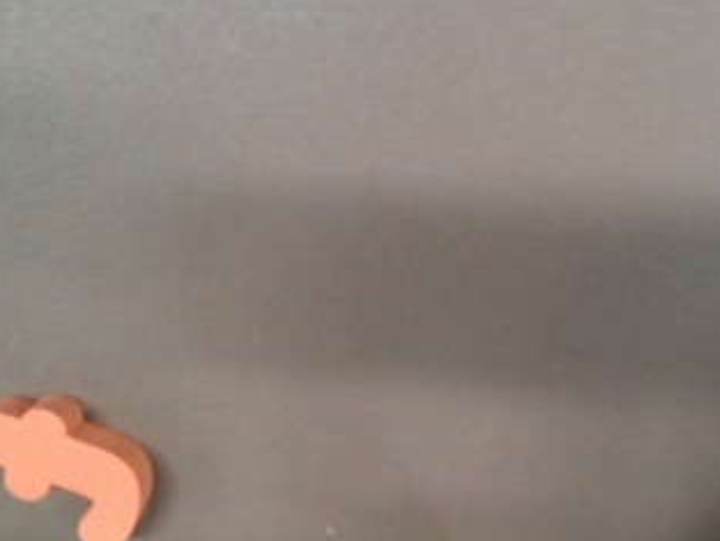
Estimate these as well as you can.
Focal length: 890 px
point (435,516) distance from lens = 0.154 meters
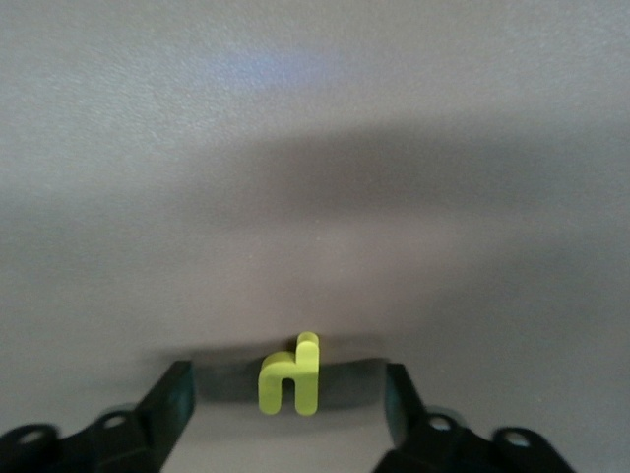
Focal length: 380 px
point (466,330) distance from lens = 0.149 meters
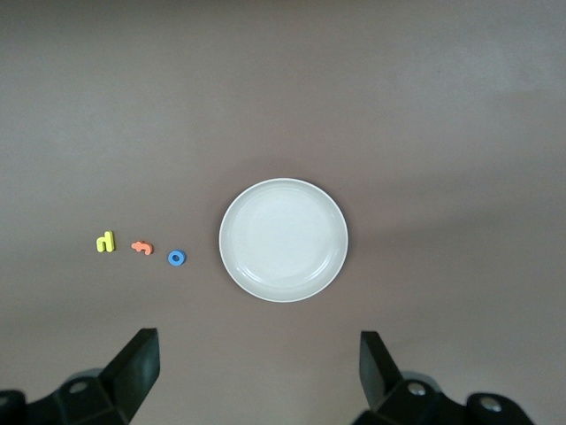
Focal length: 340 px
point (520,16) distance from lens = 0.490 meters
